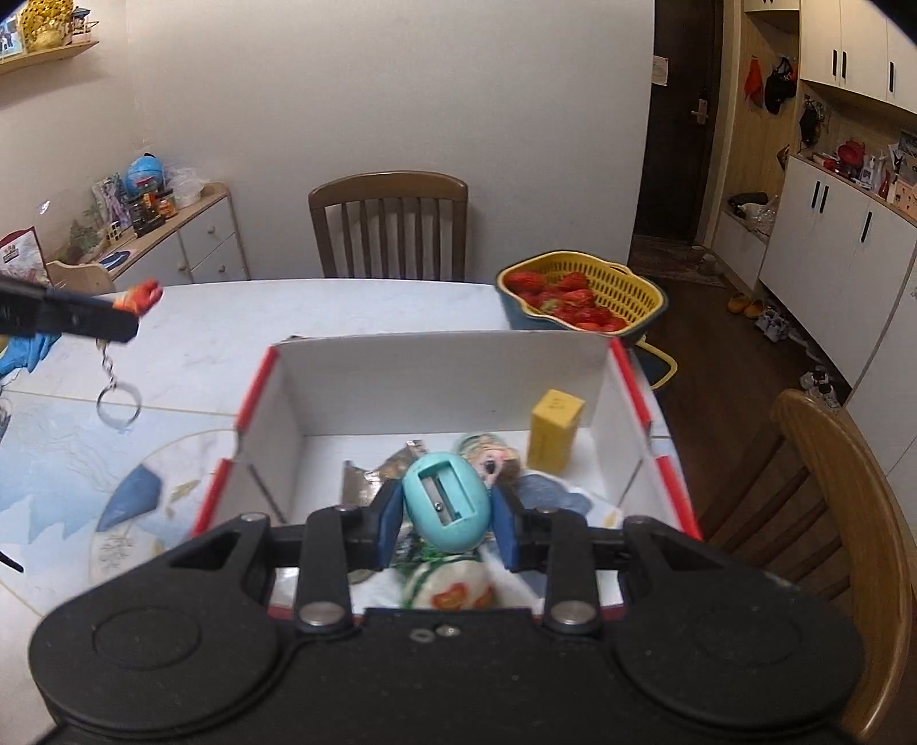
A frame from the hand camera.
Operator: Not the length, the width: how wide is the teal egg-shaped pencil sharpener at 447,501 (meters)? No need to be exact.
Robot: About 0.03 meters.
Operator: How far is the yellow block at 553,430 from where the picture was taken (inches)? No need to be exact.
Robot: About 12 inches.
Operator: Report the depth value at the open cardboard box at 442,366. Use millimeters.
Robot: About 348 millimeters.
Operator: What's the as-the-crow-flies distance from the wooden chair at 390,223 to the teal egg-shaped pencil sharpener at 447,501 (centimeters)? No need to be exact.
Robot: About 120 centimeters.
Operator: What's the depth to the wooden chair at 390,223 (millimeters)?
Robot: About 1200 millimeters.
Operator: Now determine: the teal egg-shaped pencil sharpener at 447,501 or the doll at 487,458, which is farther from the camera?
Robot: The doll.
